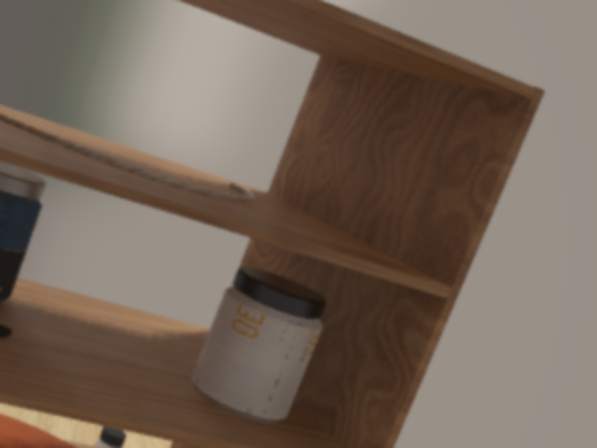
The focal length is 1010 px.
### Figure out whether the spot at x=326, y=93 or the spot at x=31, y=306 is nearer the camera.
The spot at x=31, y=306.

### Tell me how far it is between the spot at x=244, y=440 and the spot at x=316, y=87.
Just about 38.3 cm.

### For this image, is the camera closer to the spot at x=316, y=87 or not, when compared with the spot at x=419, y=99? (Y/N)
N

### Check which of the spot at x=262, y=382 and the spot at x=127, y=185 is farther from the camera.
The spot at x=262, y=382 is farther.

